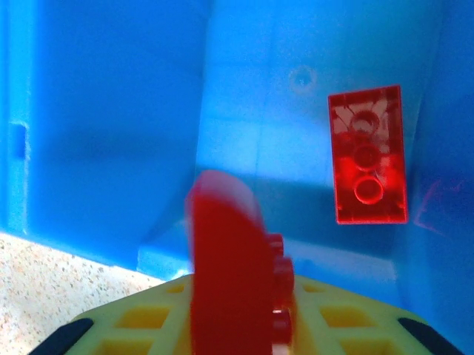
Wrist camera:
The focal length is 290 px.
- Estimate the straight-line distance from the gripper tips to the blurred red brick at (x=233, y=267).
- 3.0 cm
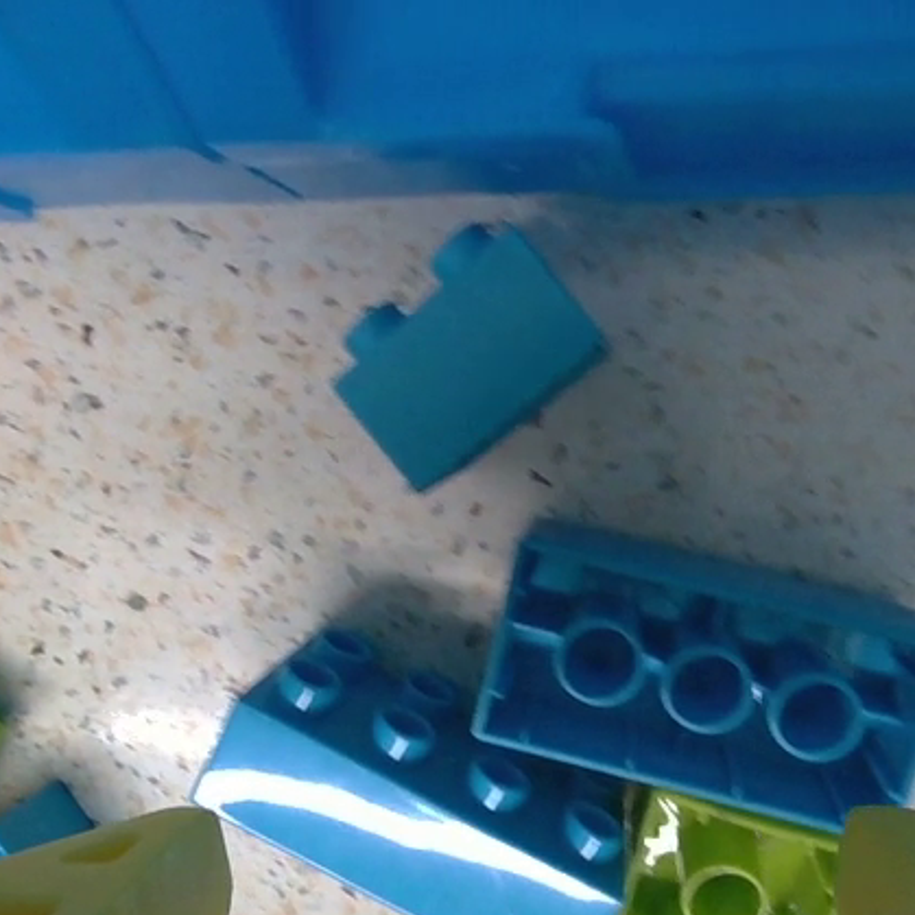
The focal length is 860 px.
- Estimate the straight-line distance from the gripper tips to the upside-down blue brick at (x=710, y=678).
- 4.7 cm
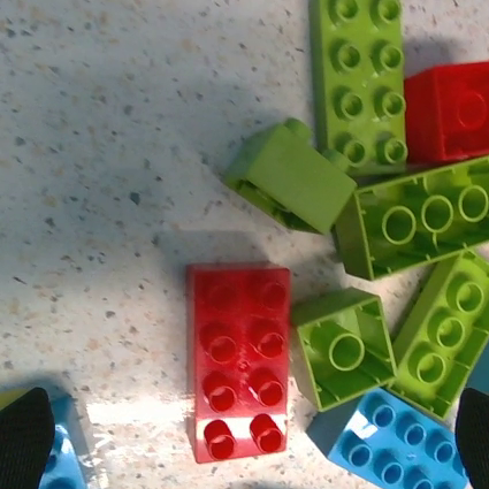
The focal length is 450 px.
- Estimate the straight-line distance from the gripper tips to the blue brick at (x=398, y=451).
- 10.1 cm
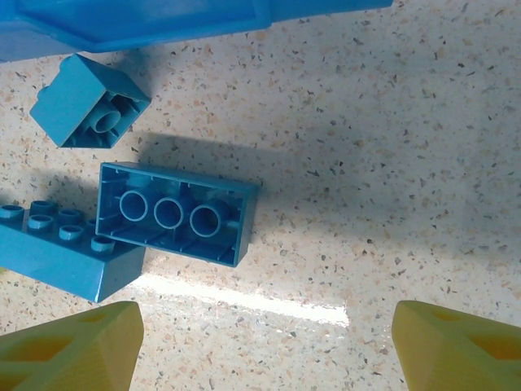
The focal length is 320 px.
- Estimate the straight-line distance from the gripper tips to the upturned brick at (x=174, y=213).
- 6.3 cm
